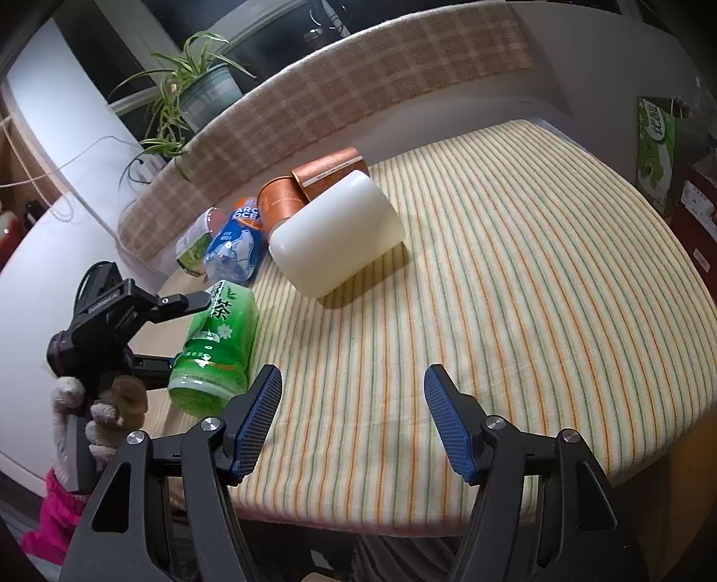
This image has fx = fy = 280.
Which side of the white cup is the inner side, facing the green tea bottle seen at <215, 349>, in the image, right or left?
Left
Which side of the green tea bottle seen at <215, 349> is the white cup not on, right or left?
Left
